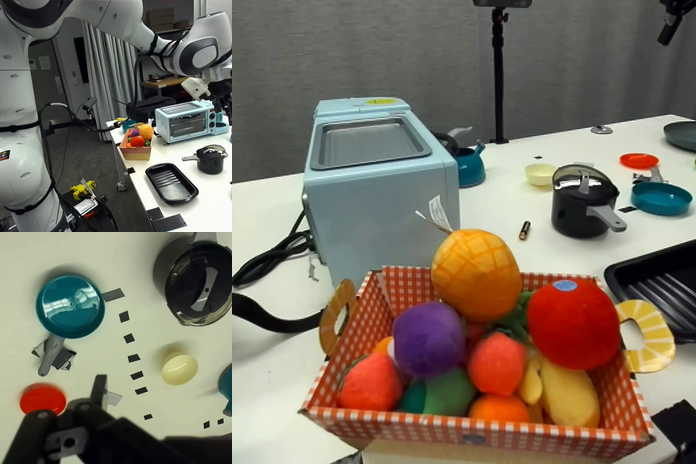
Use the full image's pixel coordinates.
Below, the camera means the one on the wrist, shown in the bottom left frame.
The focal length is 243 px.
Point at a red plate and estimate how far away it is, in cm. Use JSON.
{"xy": [42, 398], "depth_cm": 51.7}
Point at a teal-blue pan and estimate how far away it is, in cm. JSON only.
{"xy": [70, 306], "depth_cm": 42.4}
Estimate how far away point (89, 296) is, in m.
0.421
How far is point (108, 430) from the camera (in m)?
0.092
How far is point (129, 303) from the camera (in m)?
0.446
